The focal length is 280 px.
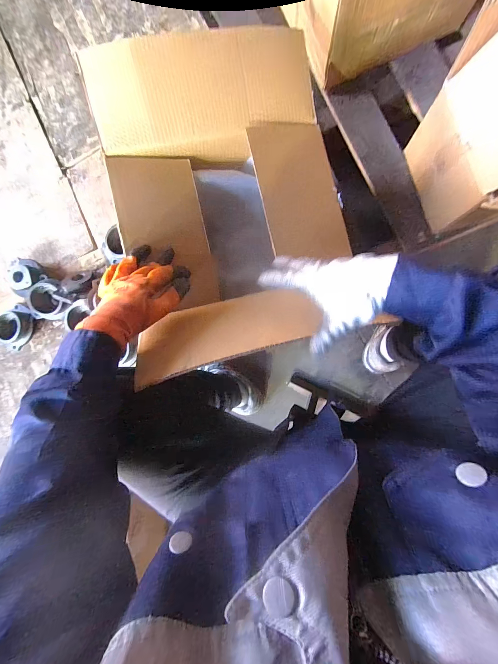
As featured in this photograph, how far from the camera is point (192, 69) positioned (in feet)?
1.42

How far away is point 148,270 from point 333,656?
407 millimetres

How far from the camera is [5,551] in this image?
0.21 meters

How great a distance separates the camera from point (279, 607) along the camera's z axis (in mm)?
135

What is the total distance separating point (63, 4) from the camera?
780 mm

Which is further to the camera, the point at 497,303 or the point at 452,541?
the point at 497,303

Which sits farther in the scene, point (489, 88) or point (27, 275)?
point (27, 275)

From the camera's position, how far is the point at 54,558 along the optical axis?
217mm

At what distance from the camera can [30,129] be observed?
0.79 meters

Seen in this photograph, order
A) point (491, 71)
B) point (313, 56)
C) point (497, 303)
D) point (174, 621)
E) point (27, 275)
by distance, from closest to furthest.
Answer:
point (174, 621), point (497, 303), point (491, 71), point (313, 56), point (27, 275)

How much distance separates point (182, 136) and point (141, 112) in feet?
0.22

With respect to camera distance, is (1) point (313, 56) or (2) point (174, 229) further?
(1) point (313, 56)

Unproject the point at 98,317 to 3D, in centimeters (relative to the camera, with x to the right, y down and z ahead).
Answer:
(-17.8, -1.7, 32.7)

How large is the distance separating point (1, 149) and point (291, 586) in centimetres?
120.1

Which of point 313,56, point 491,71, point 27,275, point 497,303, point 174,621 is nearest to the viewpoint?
point 174,621

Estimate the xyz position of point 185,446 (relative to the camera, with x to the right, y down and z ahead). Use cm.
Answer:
(-9.6, 17.4, 41.7)

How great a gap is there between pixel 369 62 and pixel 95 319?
798 millimetres

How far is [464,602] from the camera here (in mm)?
137

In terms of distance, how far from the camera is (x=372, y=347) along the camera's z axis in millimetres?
710

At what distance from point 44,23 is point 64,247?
65.4 cm

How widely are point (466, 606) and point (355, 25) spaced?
2.679 feet

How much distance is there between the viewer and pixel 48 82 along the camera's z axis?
2.590 feet

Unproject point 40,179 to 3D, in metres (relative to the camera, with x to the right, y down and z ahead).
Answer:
(-0.590, -0.433, 0.779)
